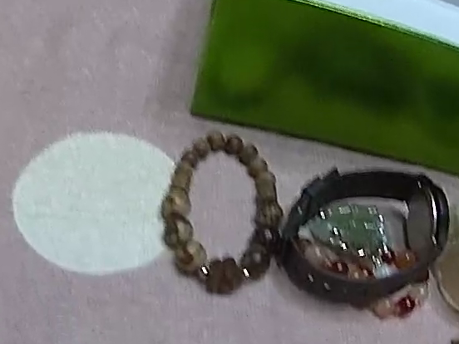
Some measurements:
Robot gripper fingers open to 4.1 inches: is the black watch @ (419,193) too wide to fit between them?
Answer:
no
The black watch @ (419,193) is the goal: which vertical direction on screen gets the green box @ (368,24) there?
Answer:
down
